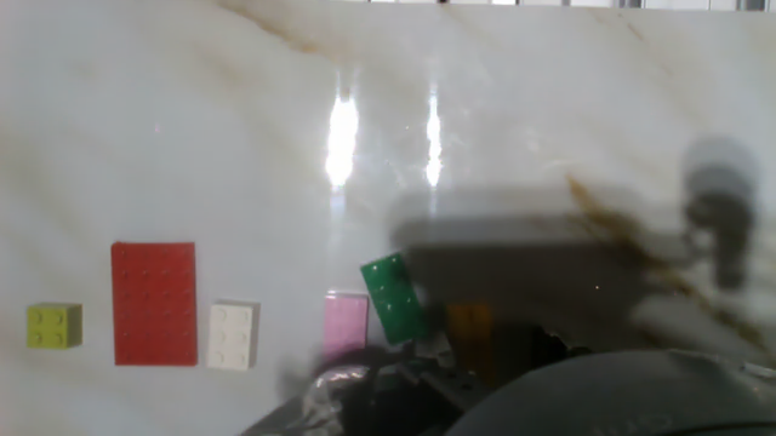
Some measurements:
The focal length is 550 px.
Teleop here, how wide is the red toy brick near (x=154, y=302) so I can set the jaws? Approximately 3.2 centimeters
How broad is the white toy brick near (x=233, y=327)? Approximately 1.7 centimeters
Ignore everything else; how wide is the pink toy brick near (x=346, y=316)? Approximately 1.6 centimeters
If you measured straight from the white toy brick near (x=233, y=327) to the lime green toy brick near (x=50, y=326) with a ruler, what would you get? Approximately 7.0 centimeters
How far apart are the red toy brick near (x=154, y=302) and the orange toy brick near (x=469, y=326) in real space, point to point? Approximately 12.3 centimeters
